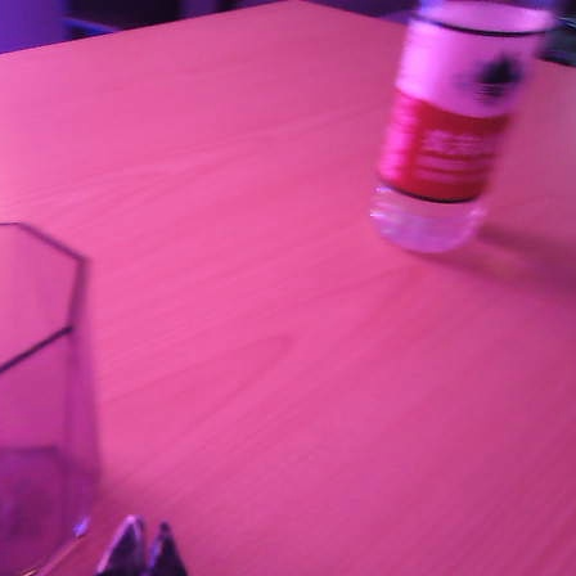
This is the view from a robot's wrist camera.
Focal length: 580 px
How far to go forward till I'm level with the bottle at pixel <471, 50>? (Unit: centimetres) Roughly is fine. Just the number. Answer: 25
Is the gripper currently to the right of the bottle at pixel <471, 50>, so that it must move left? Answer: No
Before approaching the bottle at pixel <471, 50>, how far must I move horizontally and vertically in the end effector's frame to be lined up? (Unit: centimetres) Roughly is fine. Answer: 14 to the right, 5 up
